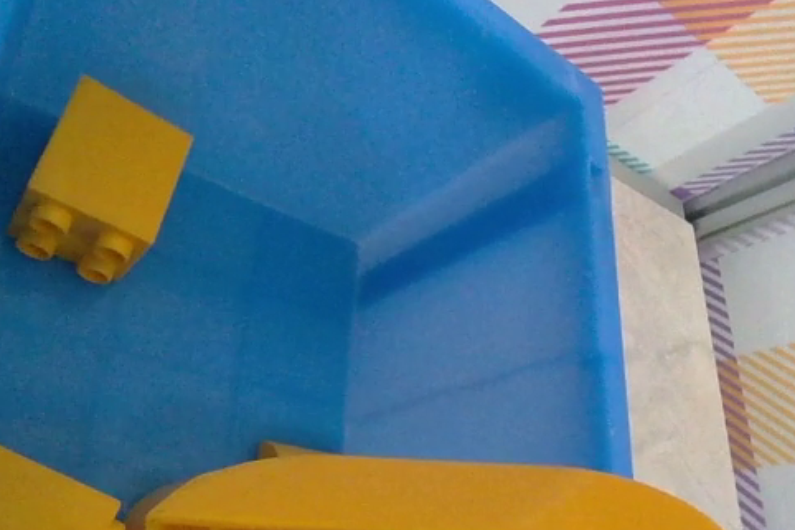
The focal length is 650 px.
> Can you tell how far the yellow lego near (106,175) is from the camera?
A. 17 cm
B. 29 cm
A. 17 cm
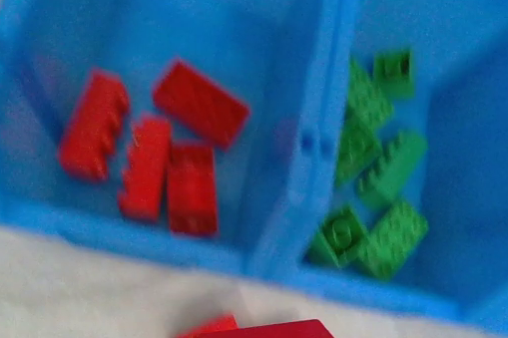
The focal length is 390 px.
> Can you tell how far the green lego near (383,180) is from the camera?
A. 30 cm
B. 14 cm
A. 30 cm
